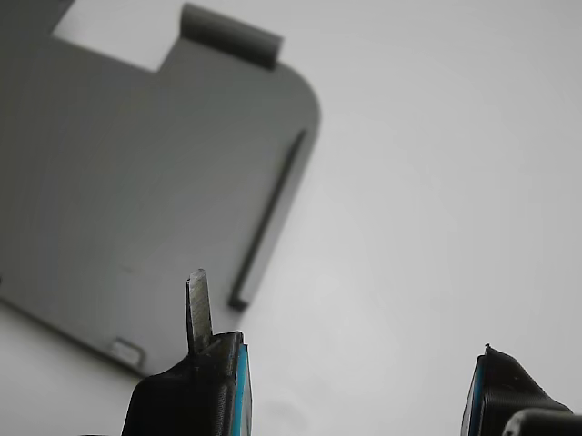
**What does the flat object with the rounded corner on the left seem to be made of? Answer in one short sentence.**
It seems to be made of grey plastic or painted metal.

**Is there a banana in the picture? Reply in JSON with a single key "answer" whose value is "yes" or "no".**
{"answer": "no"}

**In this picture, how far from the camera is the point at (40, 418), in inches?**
11.2 in.

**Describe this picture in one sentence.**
Two dark gripper fingers with blue edges reach in from the bottom over a pale surface, with a flat grey piece that has a rounded corner and a raised ridge on the left.

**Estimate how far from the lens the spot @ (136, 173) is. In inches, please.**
11.1 in.

